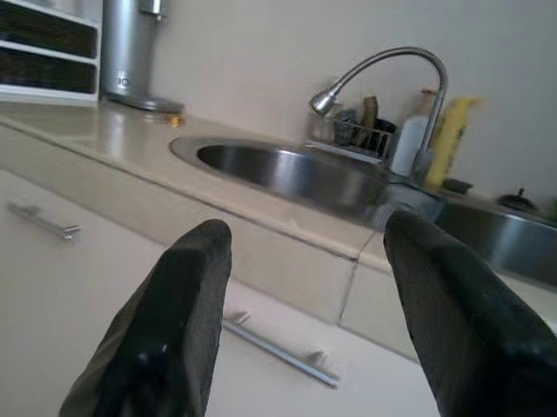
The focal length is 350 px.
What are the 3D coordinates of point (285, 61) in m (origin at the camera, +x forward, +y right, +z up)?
(0.905, 0.012, 0.362)

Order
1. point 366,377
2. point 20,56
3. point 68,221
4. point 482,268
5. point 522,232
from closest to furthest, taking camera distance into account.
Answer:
point 482,268, point 366,377, point 68,221, point 522,232, point 20,56

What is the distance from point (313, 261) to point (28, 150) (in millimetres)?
465

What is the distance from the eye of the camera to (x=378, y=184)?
28.53 inches

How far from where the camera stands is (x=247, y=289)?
385mm

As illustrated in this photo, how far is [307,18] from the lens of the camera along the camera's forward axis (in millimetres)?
860

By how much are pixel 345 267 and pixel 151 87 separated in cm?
100.0

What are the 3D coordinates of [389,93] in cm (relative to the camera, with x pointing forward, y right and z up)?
(81.7, 25.2, 25.3)

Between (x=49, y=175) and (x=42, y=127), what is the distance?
0.078m

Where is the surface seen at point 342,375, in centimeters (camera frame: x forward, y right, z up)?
(35.2, 6.2, -17.2)

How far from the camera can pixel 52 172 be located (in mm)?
506

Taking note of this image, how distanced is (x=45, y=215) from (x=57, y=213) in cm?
3.2

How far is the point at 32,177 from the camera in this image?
0.533m

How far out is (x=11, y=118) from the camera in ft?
1.791

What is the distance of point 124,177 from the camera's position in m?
0.438

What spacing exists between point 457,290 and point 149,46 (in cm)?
114.1

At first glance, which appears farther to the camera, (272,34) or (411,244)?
(272,34)

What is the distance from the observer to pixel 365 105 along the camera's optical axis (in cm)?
78.5

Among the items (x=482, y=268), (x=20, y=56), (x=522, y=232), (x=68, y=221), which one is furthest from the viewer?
(x=20, y=56)

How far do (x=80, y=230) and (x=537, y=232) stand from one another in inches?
30.78

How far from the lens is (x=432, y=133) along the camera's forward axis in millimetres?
706

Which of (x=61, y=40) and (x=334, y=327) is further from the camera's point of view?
(x=61, y=40)

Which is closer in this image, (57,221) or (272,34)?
(57,221)
